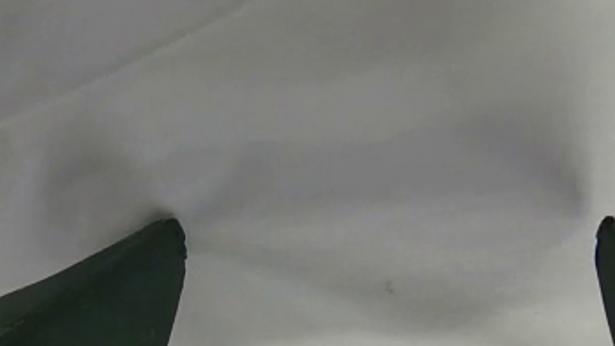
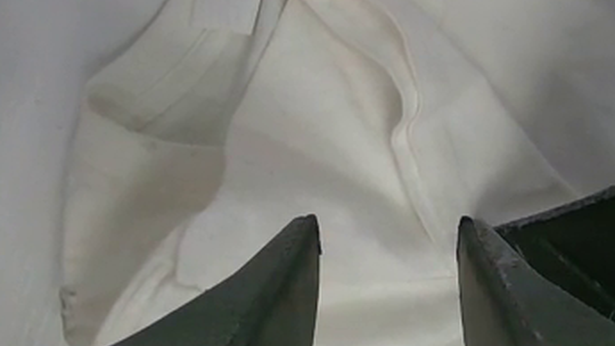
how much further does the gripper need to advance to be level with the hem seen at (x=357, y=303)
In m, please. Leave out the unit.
0.064

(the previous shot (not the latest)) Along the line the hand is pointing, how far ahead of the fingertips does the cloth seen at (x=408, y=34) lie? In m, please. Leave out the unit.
0.025

